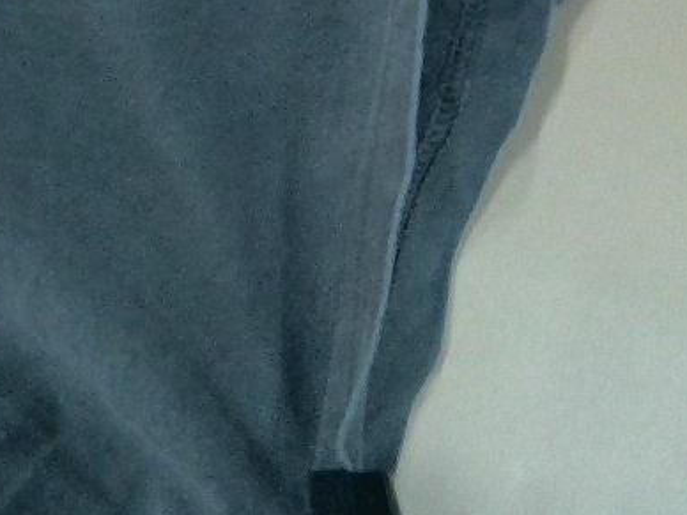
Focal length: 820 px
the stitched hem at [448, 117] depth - 20 cm.
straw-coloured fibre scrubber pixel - Not in the image.
